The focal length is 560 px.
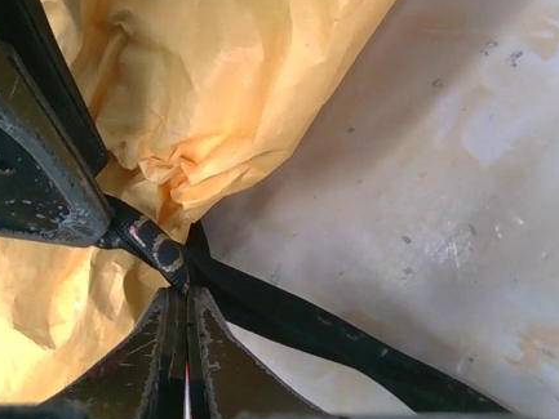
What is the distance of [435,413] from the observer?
0.488 feet

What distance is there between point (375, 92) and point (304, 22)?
0.062 meters

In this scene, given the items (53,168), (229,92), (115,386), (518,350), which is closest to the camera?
(115,386)

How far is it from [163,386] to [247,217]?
0.098 metres

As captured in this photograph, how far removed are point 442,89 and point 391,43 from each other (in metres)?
0.020

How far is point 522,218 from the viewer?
150 millimetres

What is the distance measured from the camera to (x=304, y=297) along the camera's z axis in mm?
170

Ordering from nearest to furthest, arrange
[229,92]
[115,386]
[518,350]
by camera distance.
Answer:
[115,386] < [229,92] < [518,350]

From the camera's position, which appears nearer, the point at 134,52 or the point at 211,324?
the point at 211,324

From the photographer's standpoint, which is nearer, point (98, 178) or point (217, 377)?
point (217, 377)

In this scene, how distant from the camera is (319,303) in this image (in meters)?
0.168

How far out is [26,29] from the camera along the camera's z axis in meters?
0.108

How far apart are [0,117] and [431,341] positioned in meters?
0.122

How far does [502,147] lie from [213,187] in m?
0.076

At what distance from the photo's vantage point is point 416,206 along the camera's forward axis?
6.30 inches

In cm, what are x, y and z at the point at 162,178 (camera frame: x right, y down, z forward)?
(-3.0, -0.8, 13.9)

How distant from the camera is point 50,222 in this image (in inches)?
4.63

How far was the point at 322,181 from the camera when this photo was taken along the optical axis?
0.171m

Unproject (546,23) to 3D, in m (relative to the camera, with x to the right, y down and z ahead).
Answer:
(0.067, -0.047, 0.152)

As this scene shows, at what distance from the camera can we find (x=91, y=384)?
0.259 ft

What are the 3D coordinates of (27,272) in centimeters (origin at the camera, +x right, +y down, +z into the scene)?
(-6.8, 1.7, 14.2)

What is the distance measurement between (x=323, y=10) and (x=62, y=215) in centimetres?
6.8

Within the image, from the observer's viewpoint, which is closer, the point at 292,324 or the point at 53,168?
the point at 53,168
